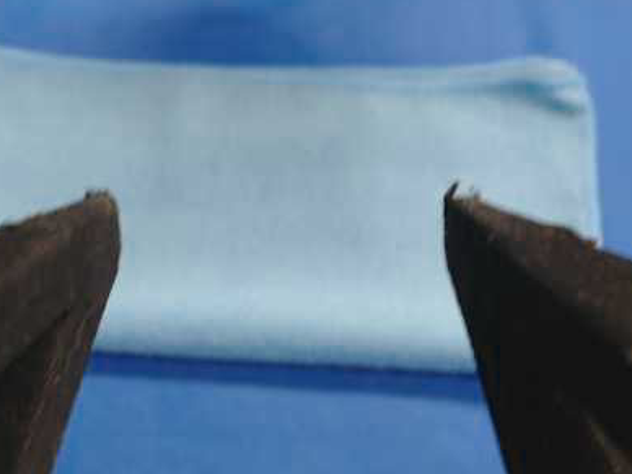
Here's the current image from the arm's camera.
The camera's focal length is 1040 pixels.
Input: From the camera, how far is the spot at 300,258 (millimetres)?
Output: Its depth is about 380 millimetres.
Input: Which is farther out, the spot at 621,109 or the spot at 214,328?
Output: The farther one is the spot at 621,109.
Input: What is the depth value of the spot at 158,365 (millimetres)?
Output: Approximately 371 millimetres.
